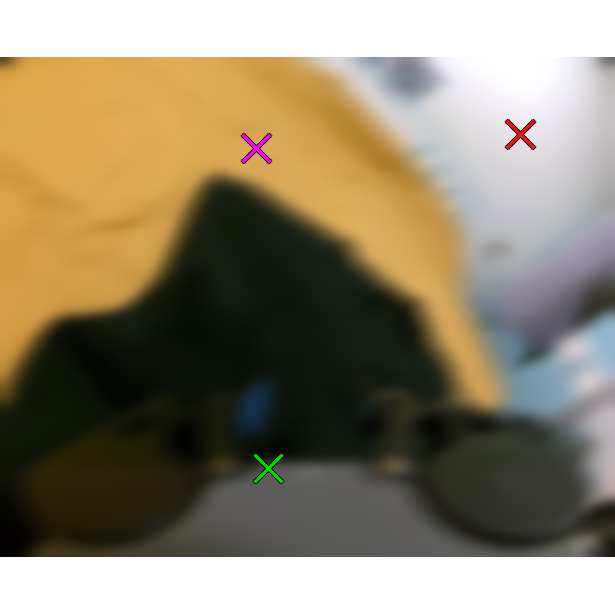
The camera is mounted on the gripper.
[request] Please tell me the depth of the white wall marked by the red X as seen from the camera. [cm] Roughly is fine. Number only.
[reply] 127
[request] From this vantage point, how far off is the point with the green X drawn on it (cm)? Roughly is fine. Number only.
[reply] 6
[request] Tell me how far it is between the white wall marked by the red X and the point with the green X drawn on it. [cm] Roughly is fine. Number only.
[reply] 226
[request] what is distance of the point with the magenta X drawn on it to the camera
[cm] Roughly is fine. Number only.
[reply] 43
